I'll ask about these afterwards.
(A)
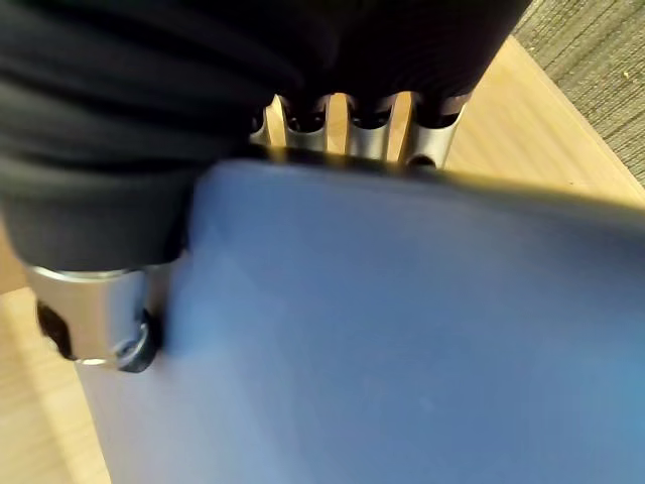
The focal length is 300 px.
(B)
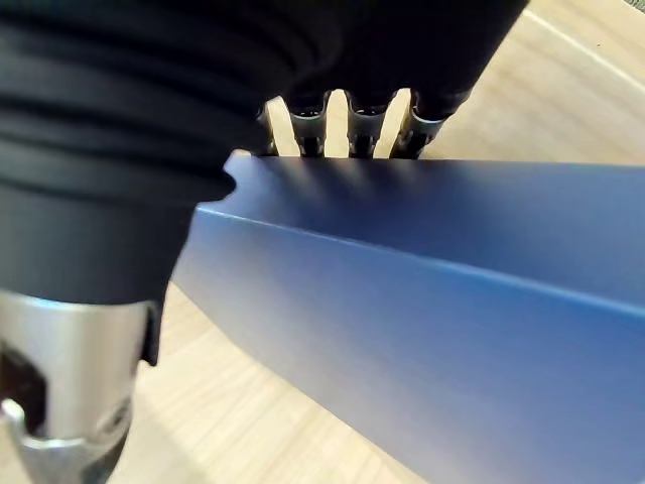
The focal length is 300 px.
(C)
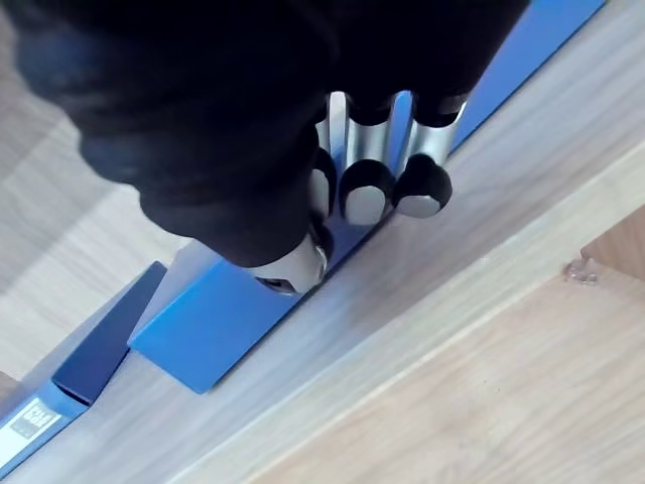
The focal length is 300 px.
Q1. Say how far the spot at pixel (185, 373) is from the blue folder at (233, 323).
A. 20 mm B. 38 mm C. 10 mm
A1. B

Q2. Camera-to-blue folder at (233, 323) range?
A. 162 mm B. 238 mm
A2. A

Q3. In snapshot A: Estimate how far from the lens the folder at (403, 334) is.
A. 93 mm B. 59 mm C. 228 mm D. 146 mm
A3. B

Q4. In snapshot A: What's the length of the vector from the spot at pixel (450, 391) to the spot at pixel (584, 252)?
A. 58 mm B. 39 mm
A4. B

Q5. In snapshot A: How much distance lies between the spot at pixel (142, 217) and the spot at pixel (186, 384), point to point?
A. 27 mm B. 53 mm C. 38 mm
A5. B

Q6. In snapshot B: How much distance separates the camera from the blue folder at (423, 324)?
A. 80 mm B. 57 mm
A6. A

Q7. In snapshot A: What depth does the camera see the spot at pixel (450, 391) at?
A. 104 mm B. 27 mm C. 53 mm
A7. C

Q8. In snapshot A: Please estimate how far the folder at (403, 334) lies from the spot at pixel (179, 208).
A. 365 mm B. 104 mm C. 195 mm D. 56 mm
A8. D

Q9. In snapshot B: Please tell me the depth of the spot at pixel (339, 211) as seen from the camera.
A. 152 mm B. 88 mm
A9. B

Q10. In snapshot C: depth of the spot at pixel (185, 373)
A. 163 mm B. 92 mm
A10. A

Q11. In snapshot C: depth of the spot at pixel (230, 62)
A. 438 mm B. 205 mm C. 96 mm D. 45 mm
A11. D

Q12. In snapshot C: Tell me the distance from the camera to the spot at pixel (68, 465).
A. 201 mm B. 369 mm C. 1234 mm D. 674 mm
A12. A

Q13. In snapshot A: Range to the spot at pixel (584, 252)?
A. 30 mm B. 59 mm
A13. B

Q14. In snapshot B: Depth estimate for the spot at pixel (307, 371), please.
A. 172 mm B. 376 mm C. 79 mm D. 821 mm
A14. A

